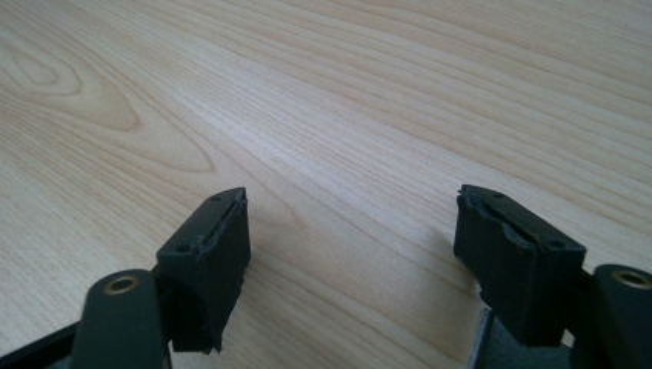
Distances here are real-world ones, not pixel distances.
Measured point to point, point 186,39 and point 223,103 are 1.9 in apart.
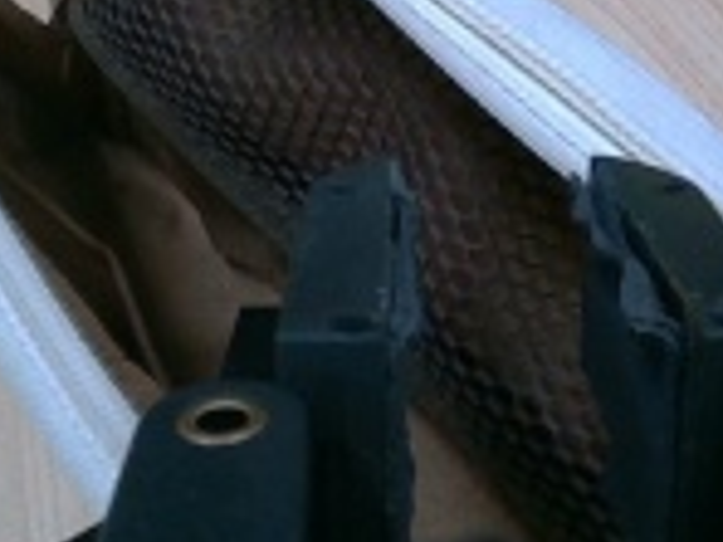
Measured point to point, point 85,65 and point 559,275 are 4.4 in apart.
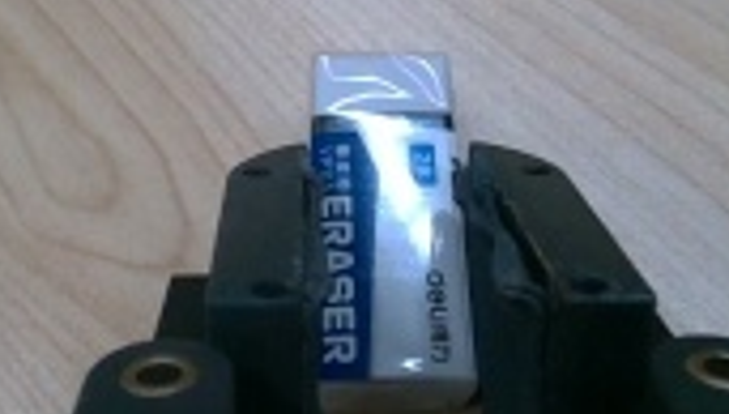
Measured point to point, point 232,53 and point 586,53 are 2.0 in apart.
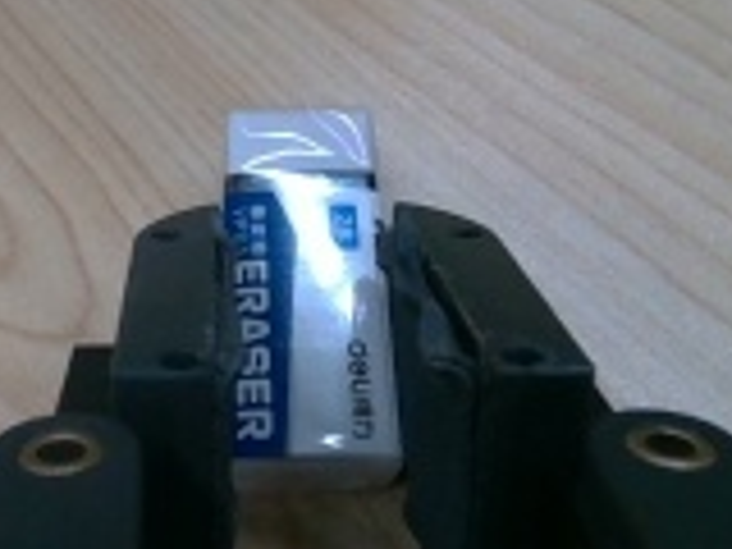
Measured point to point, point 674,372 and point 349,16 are 2.5 in apart.
